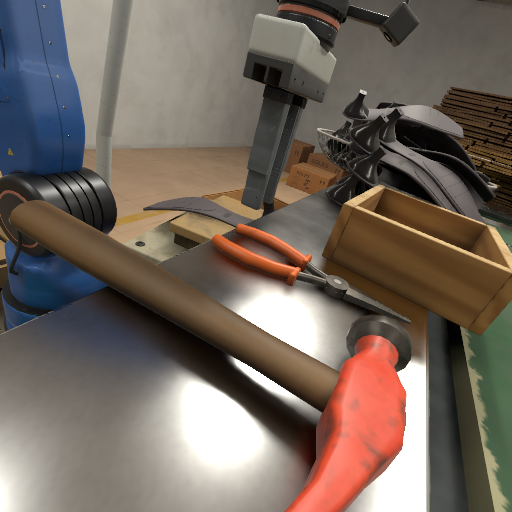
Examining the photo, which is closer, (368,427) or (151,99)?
(368,427)

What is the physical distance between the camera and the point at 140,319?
15.7 cm

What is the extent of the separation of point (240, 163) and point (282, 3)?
150.30 inches

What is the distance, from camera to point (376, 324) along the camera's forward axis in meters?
0.156

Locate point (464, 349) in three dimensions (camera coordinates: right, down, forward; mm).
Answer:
(192, 86, 269)

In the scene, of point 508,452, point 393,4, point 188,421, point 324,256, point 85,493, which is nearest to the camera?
point 85,493

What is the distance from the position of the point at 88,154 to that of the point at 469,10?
561.8 centimetres

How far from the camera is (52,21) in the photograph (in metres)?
0.416

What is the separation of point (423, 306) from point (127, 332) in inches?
9.07

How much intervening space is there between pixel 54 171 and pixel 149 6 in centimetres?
314.3

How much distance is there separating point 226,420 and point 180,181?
274.9 centimetres

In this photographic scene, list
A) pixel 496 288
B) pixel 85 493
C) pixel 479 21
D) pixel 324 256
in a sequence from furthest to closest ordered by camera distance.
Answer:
pixel 479 21 → pixel 324 256 → pixel 496 288 → pixel 85 493

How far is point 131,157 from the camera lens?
2.914m

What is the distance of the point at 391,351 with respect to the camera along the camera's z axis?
14.7cm

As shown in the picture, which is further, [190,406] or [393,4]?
[393,4]

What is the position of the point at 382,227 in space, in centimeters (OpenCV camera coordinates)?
(10.7, -2.4, 24.7)

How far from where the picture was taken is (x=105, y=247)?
0.168 m

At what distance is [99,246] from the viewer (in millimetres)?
168

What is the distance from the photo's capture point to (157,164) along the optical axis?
294.0 cm

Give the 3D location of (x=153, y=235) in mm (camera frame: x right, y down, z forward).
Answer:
(-152, -30, 434)

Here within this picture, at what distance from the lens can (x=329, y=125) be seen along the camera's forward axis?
5.701 meters

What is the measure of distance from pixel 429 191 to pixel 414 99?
573.0cm
